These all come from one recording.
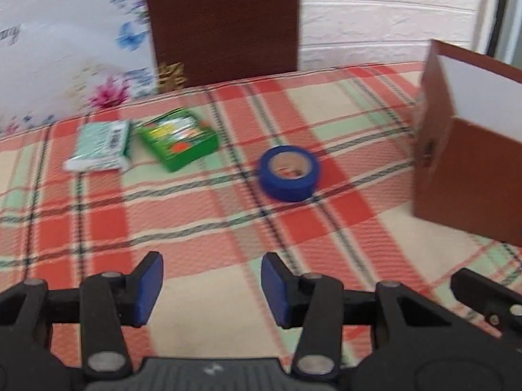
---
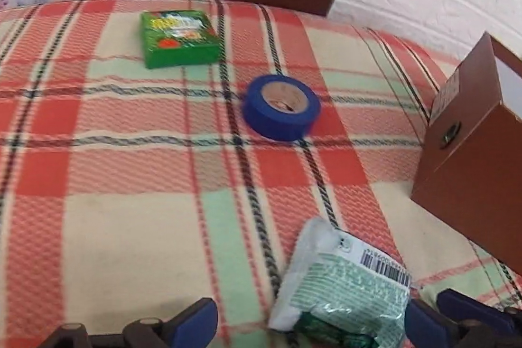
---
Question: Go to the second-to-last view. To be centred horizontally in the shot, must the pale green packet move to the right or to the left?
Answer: right

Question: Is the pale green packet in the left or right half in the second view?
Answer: right

